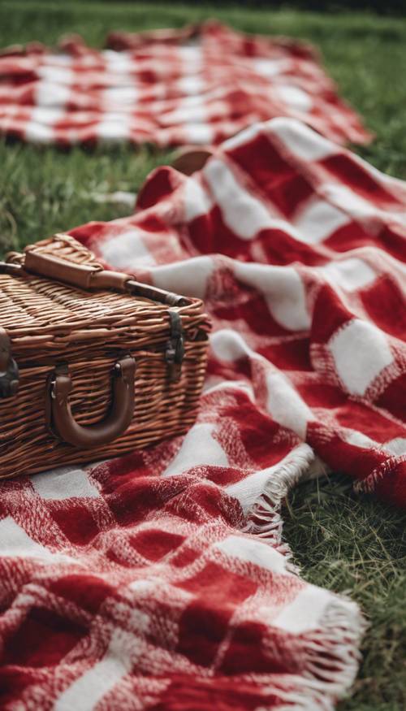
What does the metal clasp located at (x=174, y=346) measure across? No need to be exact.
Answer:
Close to 2 cm.
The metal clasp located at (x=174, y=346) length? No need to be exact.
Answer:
Probably 8 cm.
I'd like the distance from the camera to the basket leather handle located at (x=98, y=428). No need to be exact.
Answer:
Its depth is about 127 cm.
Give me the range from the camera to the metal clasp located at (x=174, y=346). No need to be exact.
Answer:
That's 132 cm.
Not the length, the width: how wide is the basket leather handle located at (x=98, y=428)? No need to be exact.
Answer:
That'd be about 9 cm.
